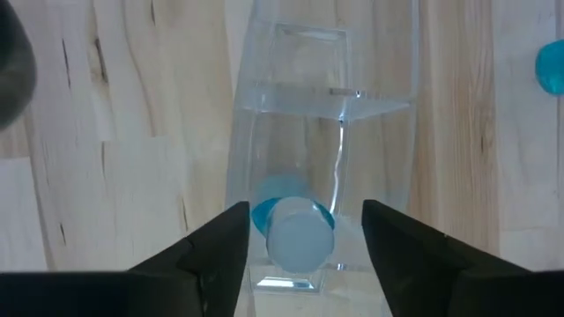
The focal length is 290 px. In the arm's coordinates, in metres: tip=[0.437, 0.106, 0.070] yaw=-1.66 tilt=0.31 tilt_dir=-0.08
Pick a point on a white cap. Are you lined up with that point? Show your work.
White cap: at (300, 239)
Spot straight below the gripper: (310, 211)
Error right in the picture ≈ -0.005 m
Error up in the picture ≈ -0.004 m
Picture right, in the arm's axes = (cos(yaw), sin(yaw)) = (cos(-1.66), sin(-1.66)) = (-0.089, -0.996)
Picture up, in the arm's axes = (-sin(yaw), cos(yaw)) = (0.996, -0.089)
Move = error right × picture right + error up × picture up = -0.005 × (-0.089, -0.996) + (-0.004) × (0.996, -0.089) = (-0.004, 0.005) m
Goal = tip + move = (0.437, 0.106) + (-0.004, 0.005) = (0.433, 0.111) m
Distance to move = √((-0.004)² + 0.005²) = 0.006 m
Lined up (within 0.02 m)? 0.006 < 0.02, so yes
